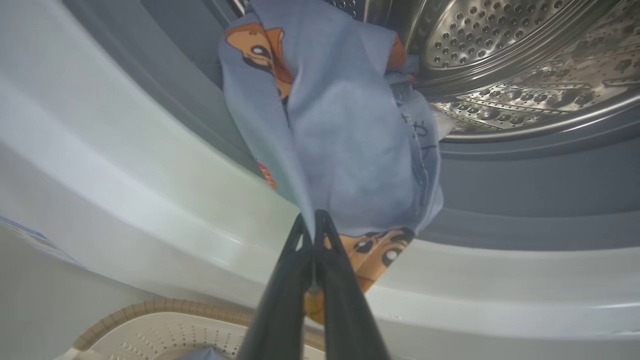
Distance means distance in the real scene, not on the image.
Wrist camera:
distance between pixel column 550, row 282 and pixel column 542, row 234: 5.3 cm
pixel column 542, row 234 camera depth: 10.8 cm
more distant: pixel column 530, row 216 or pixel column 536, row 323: Pixel column 536, row 323
